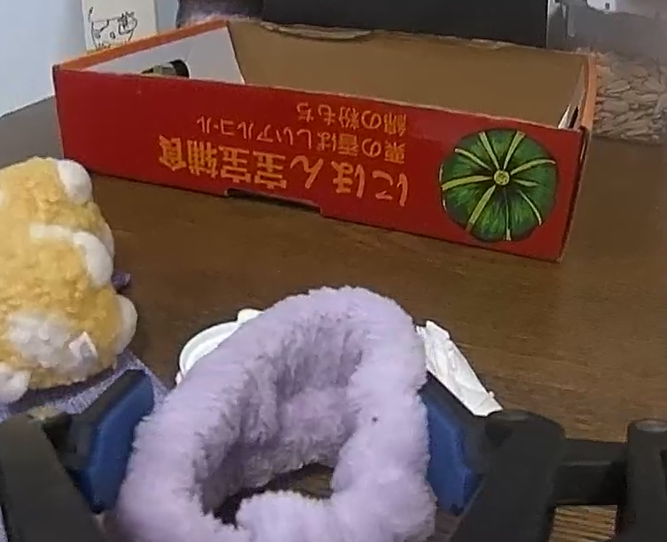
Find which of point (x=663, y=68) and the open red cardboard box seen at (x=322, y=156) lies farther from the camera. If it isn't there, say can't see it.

point (x=663, y=68)

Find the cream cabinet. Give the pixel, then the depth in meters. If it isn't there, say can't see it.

can't see it

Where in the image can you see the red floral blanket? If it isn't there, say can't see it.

can't see it

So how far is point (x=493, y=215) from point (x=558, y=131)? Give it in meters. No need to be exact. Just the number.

0.05

